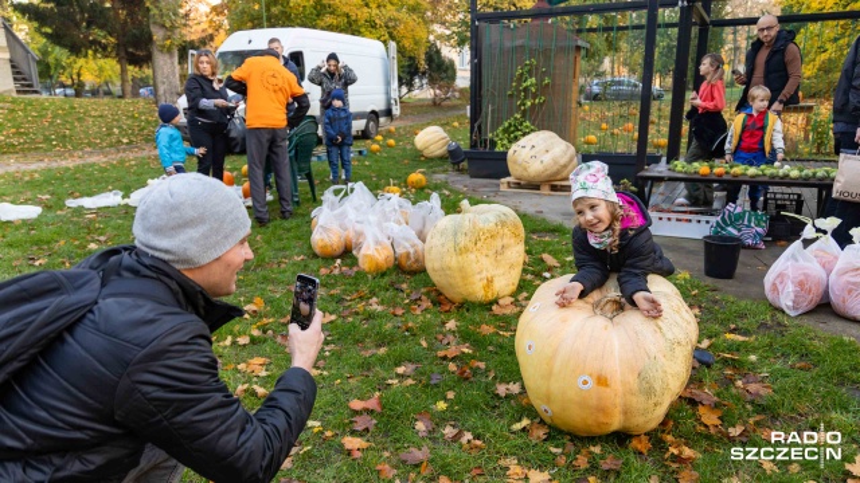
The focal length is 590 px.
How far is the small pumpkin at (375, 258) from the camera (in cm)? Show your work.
Edges: (356, 257), (394, 257)
True size ≈ 36.3 cm
Size in pixels = 394 − 356 = 38 px
Depth = focal length × true size / size in pixels = 590 × 36.3 / 38 = 563.6 cm
